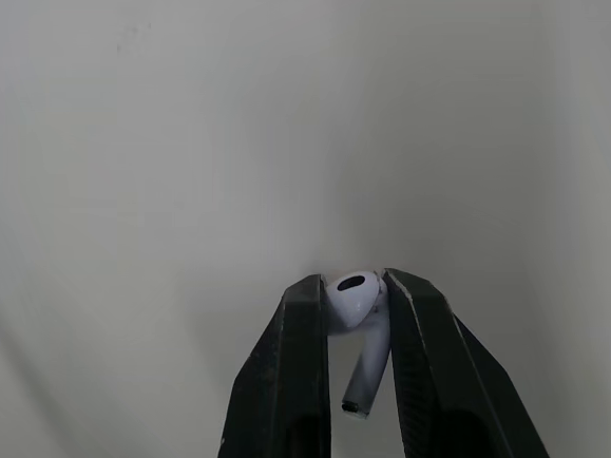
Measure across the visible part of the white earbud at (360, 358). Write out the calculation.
Real size: about 3.2 cm
Endpoints: (356, 272), (363, 417)
Size in pixels = sqrt((363 - 356)^2 + (417 - 272)^2) = 145 px
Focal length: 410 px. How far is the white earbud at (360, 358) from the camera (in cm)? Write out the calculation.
Distance from the camera = focal length * real size / size in pixels = 410 * 3.2 / 145 = 9.0 cm
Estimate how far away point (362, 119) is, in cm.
9.6
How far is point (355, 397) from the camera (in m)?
0.091
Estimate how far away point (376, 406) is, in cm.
10.5
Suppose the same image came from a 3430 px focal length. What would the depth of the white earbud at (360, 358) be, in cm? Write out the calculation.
Distance from the camera = focal length * real size / size in pixels = 3430 * 3.2 / 145 = 75.7 cm
